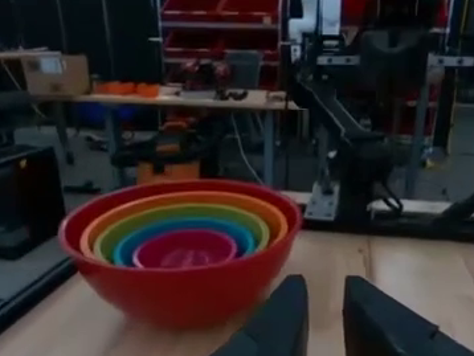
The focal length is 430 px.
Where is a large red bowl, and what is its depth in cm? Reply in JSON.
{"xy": [183, 299], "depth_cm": 39.0}
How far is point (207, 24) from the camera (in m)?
3.486
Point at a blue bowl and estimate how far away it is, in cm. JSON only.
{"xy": [225, 226], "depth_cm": 54.3}
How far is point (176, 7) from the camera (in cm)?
357.1
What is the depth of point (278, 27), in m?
3.441
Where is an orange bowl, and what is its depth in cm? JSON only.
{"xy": [252, 204], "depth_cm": 54.9}
